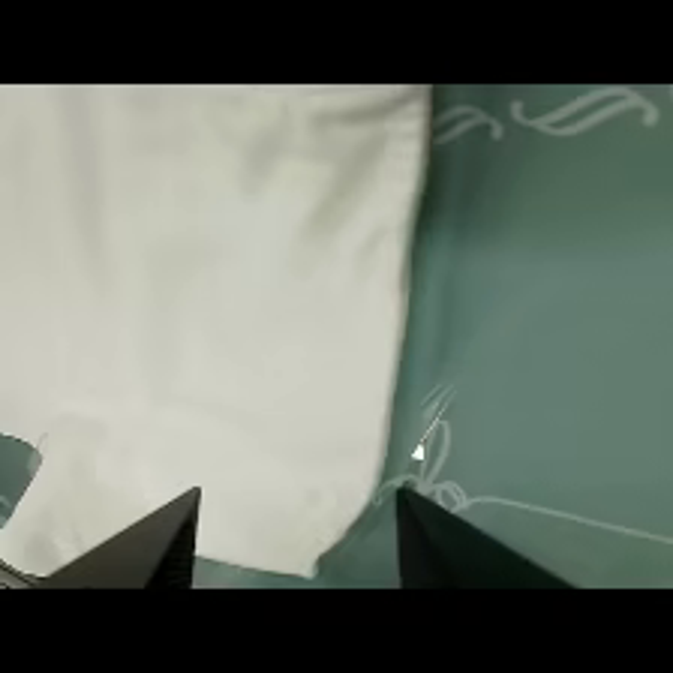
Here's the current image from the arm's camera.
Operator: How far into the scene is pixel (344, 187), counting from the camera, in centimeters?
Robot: about 20.4 centimeters
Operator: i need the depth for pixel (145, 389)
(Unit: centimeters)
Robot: about 32.5 centimeters
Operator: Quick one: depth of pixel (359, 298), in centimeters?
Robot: about 22.1 centimeters
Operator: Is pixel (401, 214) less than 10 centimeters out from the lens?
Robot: nope
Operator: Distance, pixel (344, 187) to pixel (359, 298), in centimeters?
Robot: about 3.6 centimeters
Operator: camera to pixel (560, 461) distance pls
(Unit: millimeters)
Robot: about 205 millimeters
